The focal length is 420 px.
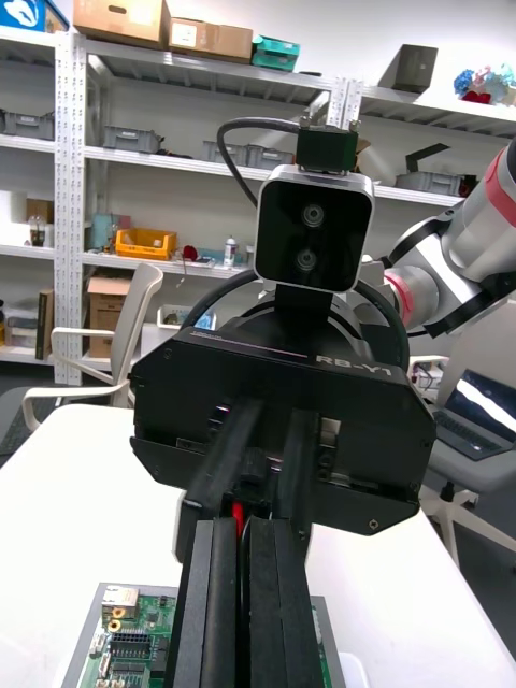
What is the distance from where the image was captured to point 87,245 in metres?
2.526

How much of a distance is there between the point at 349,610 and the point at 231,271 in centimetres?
223.1

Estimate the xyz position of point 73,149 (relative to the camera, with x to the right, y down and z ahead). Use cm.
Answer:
(-97.2, -103.7, 225.0)

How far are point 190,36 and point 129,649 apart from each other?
8.168 feet

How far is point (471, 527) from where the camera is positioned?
164.7cm

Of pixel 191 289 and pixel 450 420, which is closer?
pixel 450 420

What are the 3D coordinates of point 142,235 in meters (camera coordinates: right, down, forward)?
(-0.711, -0.678, 2.678)

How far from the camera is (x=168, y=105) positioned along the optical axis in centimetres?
262.0

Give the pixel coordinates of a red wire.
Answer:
[240, 522]

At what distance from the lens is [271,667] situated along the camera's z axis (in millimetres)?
74

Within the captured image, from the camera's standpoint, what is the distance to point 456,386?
178.5cm

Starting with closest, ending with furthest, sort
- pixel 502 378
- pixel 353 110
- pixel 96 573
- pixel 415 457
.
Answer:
1. pixel 415 457
2. pixel 96 573
3. pixel 502 378
4. pixel 353 110

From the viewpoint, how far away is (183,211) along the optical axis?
278.7 centimetres

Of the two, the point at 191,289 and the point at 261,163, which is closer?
the point at 261,163

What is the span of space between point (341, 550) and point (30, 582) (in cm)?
42.2

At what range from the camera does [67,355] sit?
8.142 ft

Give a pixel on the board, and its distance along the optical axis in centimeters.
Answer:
(128, 645), 29.8 centimeters

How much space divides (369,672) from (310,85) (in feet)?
8.423

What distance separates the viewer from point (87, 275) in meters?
2.528
